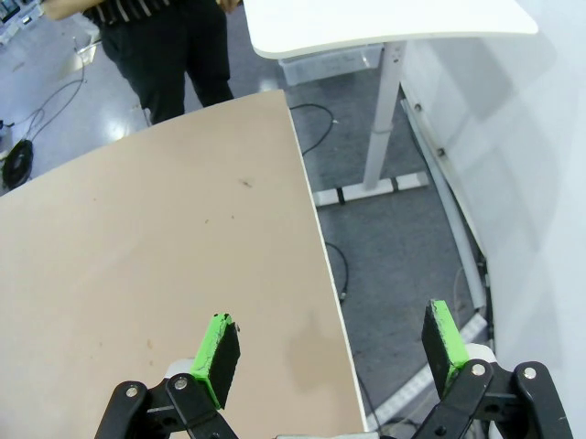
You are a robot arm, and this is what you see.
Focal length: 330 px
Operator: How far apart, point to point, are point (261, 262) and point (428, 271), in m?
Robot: 0.968 m
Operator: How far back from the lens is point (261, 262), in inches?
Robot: 14.6 in
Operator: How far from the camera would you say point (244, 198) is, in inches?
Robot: 15.7 in
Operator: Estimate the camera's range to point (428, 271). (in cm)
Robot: 116.6 cm
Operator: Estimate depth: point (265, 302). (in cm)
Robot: 35.7 cm
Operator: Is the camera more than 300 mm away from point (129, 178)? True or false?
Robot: true
